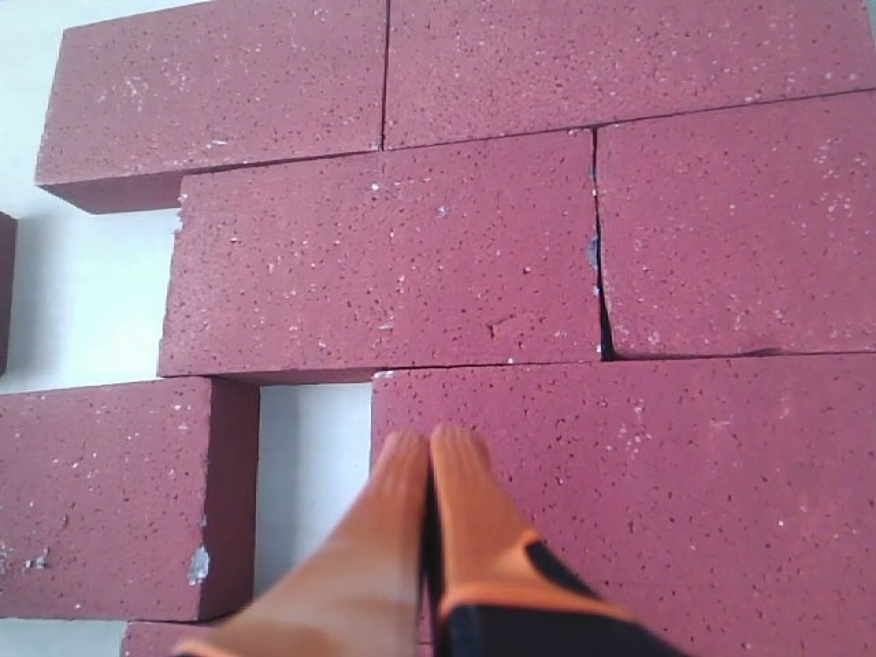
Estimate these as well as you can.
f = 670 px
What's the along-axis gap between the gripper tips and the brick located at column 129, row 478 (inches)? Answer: About 8.0in
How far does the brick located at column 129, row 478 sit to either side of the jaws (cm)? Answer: Left: 15.9cm
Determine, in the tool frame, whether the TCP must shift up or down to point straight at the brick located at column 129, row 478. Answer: Down
